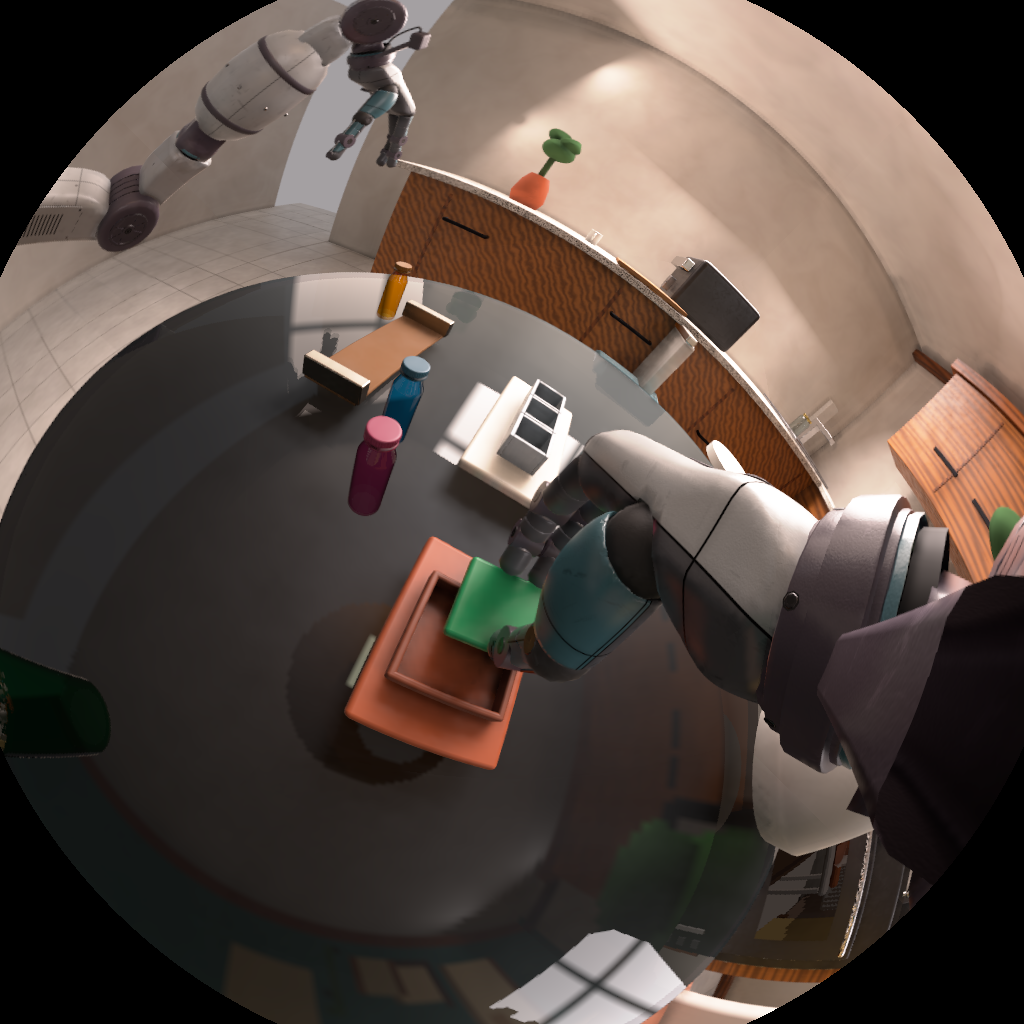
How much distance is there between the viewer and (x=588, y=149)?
126.0 centimetres

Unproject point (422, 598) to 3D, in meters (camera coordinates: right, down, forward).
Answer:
(-0.055, 0.053, 0.198)

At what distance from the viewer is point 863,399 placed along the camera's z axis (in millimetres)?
1714

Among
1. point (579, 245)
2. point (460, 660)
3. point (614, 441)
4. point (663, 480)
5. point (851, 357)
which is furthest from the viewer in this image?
point (851, 357)

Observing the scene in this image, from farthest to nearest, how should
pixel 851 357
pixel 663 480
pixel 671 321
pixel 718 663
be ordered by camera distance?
pixel 851 357, pixel 671 321, pixel 663 480, pixel 718 663

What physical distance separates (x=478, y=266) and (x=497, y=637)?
1.795 m

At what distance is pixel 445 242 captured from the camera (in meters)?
1.323

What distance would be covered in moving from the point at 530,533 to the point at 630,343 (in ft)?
5.472

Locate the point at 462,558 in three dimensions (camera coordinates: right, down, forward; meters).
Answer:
(-0.036, 0.034, 0.244)

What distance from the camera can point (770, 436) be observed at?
62.06 inches

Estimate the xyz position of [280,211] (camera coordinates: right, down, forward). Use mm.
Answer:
(-2605, -3381, 2080)

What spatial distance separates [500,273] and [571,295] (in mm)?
372

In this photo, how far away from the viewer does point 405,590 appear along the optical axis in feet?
0.688

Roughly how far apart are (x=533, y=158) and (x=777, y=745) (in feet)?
9.408

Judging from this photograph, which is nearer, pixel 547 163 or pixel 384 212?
pixel 547 163

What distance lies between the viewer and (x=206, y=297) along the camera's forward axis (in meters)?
1.105

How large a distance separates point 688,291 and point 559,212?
1127 mm

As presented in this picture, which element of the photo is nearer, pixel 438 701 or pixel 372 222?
pixel 438 701

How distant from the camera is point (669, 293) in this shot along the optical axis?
4.800 feet

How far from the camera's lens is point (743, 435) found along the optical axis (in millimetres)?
1641

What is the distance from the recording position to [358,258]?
80.58 inches

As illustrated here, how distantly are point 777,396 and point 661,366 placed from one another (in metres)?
1.761

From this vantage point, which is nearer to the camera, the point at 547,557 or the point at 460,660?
the point at 460,660
